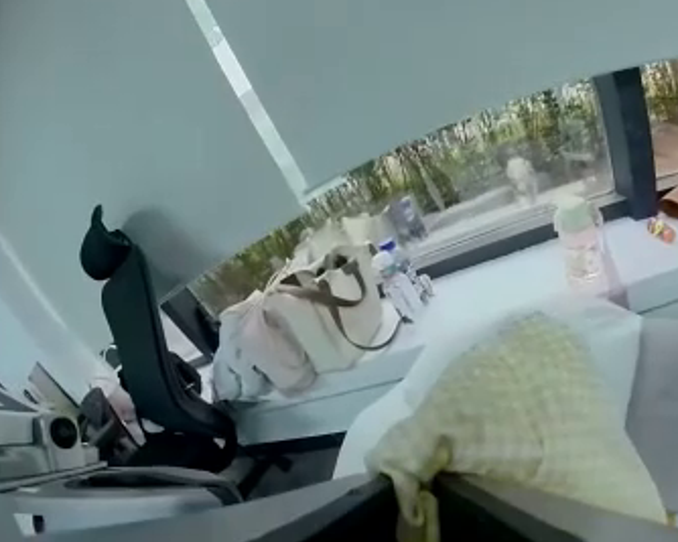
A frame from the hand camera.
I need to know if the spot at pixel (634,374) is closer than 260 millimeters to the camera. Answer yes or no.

No.

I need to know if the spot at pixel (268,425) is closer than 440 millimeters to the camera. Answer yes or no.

No.

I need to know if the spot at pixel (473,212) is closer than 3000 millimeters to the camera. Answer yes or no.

Yes.

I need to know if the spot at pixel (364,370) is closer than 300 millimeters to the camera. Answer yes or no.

No.

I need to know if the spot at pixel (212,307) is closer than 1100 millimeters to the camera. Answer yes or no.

No.

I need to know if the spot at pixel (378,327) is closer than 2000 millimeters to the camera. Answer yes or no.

Yes.

